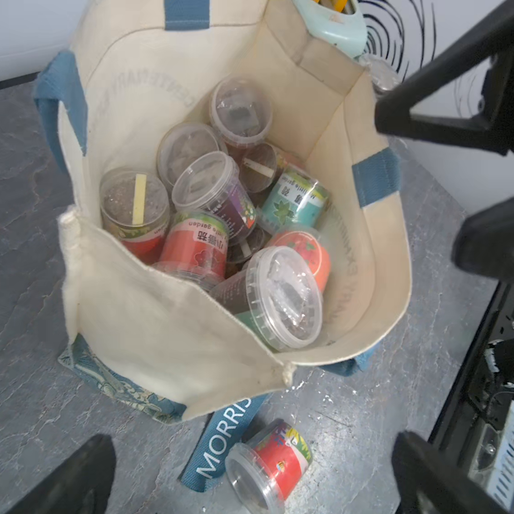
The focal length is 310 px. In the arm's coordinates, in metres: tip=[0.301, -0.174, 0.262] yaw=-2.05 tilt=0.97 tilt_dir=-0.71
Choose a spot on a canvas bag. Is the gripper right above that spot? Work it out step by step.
Canvas bag: at (150, 330)
Spot straight below the gripper: (173, 442)
Gap right in the picture ≈ -0.037 m
Gap up in the picture ≈ 0.054 m
Picture right, in the arm's axes = (cos(yaw), sin(yaw)) = (cos(-2.05), sin(-2.05)) = (-0.461, -0.887)
Picture up, in the arm's axes = (-sin(yaw), cos(yaw)) = (0.887, -0.461)
Move = gap right * picture right + gap up * picture up = -0.037 * (-0.461, -0.887) + 0.054 * (0.887, -0.461) = (0.065, 0.008) m
Goal = tip + move = (0.301, -0.174) + (0.065, 0.008) = (0.366, -0.166) m
Length of the move = sqrt(0.065^2 + 0.008^2) = 0.065 m
Lined up (within 0.02 m)? 0.065 >= 0.02, so no
